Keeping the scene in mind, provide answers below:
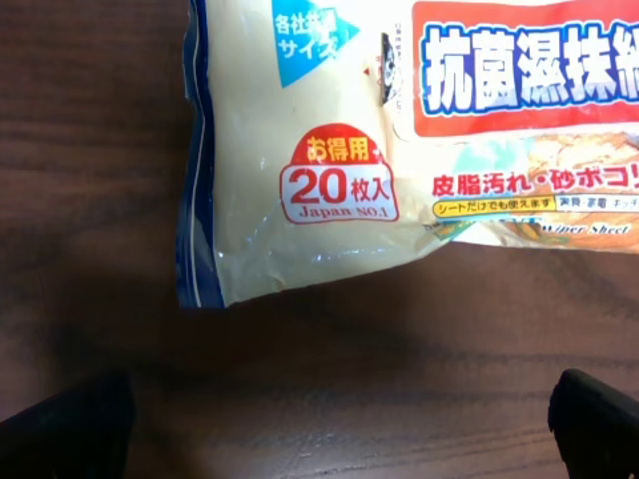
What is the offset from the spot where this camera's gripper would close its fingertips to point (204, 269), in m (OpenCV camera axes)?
(-0.033, -0.026, 0.019)

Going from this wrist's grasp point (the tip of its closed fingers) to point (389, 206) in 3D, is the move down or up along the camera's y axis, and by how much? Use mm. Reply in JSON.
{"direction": "up", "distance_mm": 44}

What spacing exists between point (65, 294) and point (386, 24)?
127 millimetres

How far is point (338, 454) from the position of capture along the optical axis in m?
0.14

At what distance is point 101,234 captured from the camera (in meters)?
0.14

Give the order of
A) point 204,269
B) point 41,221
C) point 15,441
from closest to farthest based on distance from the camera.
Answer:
1. point 15,441
2. point 204,269
3. point 41,221

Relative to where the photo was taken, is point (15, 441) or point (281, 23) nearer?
point (15, 441)

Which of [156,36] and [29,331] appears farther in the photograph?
[156,36]

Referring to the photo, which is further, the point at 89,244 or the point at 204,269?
the point at 89,244

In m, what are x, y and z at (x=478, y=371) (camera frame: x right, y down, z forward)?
(0.057, 0.047, 0.152)

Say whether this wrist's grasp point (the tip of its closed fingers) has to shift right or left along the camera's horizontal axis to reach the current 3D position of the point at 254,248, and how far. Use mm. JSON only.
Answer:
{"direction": "left", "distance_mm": 21}

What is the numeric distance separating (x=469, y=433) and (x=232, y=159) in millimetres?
120

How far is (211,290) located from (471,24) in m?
0.11

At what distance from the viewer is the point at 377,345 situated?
0.15 metres

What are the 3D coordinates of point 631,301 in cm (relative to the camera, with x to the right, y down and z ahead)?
(12.7, 2.5, 16.9)

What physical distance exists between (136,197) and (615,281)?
18.4 centimetres

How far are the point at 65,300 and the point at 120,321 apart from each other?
0.056 feet

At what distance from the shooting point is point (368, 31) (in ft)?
0.42

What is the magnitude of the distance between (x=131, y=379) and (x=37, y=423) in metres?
0.06

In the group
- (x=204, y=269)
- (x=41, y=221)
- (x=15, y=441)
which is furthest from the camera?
(x=41, y=221)

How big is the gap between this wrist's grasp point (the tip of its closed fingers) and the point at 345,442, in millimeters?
55

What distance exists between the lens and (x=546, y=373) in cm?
15.6

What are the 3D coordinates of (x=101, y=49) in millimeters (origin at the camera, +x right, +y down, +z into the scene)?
(-74, -64, 148)

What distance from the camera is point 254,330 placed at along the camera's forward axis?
0.14 m

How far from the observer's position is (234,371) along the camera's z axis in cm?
13.7

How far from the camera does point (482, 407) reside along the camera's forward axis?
0.15 meters

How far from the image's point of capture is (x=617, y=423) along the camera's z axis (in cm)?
7.1
